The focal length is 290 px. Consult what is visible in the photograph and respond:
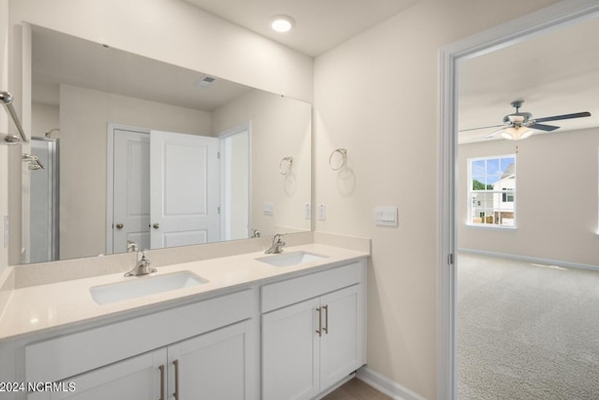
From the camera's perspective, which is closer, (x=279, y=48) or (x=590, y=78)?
(x=279, y=48)

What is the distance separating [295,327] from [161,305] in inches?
30.1

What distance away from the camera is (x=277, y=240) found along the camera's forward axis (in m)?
2.16

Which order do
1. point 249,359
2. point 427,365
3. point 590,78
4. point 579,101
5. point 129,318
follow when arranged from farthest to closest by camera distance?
point 579,101
point 590,78
point 427,365
point 249,359
point 129,318

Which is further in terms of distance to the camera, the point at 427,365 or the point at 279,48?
the point at 279,48

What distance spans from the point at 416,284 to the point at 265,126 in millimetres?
1527

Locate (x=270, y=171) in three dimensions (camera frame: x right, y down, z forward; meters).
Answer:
(-0.23, -0.23, 2.32)

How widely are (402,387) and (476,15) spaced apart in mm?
2218

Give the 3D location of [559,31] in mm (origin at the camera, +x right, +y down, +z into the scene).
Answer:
(1957, -1269, 2170)

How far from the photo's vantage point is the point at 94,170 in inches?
60.2

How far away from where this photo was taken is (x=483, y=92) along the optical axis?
3.50 metres

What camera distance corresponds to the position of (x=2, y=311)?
101 centimetres

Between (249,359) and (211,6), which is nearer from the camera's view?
(249,359)

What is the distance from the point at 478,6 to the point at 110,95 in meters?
2.02

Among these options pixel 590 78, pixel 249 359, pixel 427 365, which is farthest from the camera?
pixel 590 78

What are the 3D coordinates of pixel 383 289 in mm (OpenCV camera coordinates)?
(575, 608, 1984)

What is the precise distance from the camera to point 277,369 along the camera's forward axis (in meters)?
1.54

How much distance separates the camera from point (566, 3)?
1.24m

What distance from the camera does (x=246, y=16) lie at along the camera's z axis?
190cm

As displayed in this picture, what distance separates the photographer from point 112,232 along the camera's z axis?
1584 mm

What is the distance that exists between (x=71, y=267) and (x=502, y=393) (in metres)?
2.64

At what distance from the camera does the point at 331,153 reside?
2.33 metres

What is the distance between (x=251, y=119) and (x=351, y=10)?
97cm
